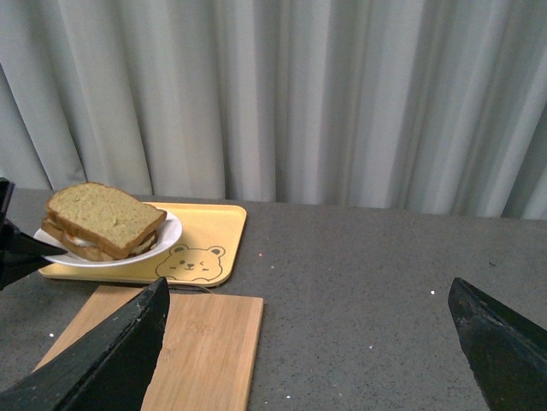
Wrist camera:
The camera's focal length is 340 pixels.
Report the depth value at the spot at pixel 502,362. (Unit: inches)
3.1 inches
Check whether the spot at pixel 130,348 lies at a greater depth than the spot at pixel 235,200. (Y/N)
N
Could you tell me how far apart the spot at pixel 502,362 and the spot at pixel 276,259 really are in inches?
19.4 inches
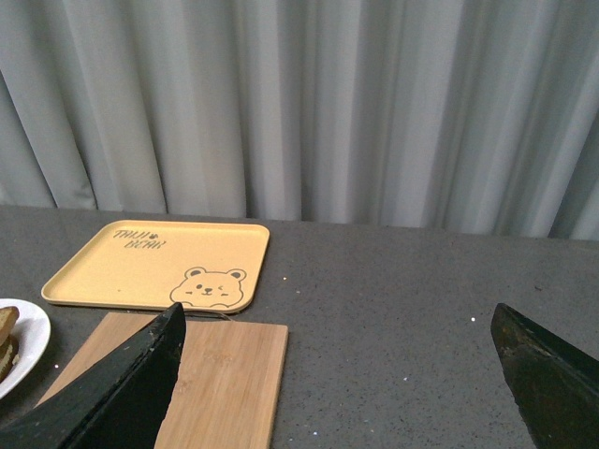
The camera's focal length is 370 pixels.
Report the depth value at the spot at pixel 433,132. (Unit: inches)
24.7 inches
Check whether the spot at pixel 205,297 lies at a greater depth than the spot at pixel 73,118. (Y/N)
N
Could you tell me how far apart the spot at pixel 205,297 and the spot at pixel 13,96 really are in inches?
19.6 inches
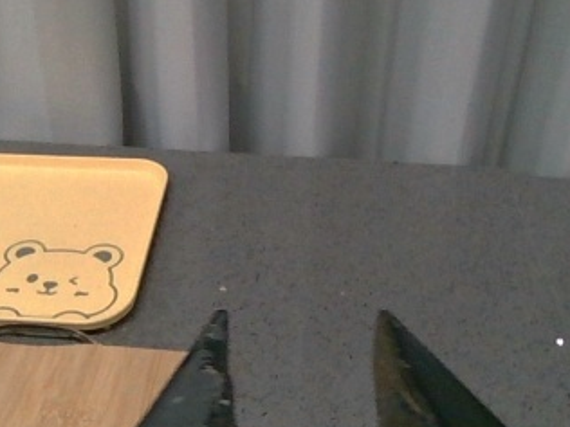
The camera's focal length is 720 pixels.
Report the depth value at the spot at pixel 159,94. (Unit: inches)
28.0 inches
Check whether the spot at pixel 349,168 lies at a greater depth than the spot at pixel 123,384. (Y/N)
Y
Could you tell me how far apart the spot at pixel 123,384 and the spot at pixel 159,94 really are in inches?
13.7 inches
